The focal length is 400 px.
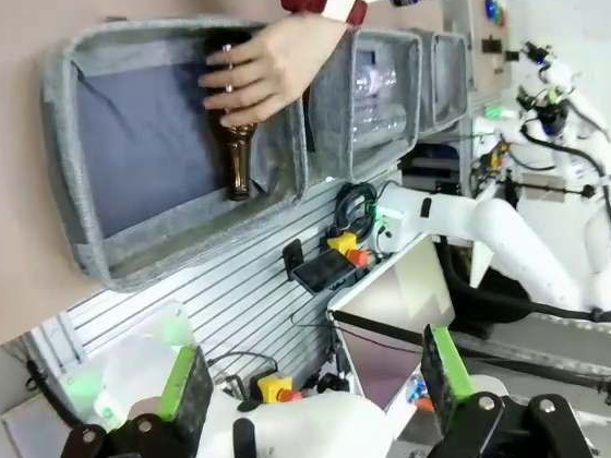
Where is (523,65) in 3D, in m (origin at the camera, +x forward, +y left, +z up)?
(2.829, -1.852, 1.403)

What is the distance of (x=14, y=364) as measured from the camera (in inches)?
40.03

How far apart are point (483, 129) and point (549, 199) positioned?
5.090ft

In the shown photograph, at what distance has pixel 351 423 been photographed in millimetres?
378

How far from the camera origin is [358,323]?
79.0 centimetres

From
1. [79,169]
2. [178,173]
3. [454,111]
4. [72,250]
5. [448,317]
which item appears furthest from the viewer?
[448,317]

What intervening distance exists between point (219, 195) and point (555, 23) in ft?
11.345

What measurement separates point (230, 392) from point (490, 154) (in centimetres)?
199.4

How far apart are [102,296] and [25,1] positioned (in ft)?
1.295

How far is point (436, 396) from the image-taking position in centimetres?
11.7

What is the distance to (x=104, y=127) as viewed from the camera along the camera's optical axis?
13.33 inches

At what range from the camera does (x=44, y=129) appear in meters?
0.286

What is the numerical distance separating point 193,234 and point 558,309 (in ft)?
2.645

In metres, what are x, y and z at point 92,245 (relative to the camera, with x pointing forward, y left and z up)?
(0.283, 0.169, -0.012)

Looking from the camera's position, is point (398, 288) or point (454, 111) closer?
point (454, 111)

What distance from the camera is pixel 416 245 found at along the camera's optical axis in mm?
1266

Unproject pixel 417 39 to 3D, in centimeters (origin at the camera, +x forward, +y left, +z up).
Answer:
(64.3, -20.2, 34.4)

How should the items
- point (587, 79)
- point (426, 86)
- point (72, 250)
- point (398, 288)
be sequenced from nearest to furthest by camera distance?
1. point (72, 250)
2. point (426, 86)
3. point (398, 288)
4. point (587, 79)

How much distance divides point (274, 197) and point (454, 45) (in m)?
0.766

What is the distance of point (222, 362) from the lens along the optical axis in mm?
711

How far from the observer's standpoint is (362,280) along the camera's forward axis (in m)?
1.052

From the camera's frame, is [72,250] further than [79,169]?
Yes

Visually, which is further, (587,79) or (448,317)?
(587,79)
